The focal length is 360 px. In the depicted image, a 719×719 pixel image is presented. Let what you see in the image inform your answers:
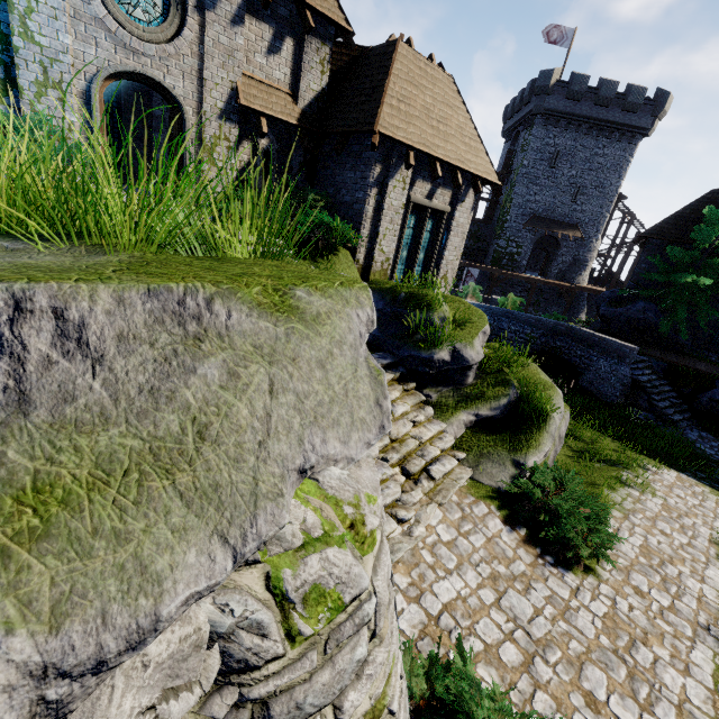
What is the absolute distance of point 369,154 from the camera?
11023 mm

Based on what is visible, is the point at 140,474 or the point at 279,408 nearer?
the point at 140,474

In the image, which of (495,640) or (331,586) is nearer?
(331,586)

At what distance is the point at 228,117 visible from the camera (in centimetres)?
1047

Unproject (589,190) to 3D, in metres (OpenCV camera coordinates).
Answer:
(22.27, -16.39, 34.84)

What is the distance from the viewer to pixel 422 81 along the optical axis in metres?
12.1

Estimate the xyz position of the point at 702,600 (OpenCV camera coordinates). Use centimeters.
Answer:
(613, 430, 642)

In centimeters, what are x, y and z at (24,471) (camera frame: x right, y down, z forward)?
(-91, 30, 98)

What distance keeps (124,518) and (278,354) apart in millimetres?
802

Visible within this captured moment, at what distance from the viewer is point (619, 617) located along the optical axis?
5.61 meters

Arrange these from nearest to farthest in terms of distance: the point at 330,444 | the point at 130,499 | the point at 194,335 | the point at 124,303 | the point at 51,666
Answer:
the point at 51,666
the point at 130,499
the point at 124,303
the point at 194,335
the point at 330,444

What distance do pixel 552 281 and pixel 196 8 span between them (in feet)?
116

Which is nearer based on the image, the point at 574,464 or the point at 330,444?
the point at 330,444

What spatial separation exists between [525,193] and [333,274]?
40144 mm

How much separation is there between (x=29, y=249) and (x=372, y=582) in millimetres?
2338

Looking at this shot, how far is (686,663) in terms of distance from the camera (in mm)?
5145

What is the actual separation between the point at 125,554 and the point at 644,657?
23.6ft

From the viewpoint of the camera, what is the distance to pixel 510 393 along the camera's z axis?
8.66 metres

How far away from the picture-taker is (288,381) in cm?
158

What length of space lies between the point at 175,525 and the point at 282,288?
112 centimetres

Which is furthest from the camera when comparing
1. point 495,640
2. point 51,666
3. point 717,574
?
point 717,574

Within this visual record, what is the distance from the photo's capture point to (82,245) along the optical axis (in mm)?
1845

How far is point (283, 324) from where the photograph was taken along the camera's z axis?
1665 millimetres
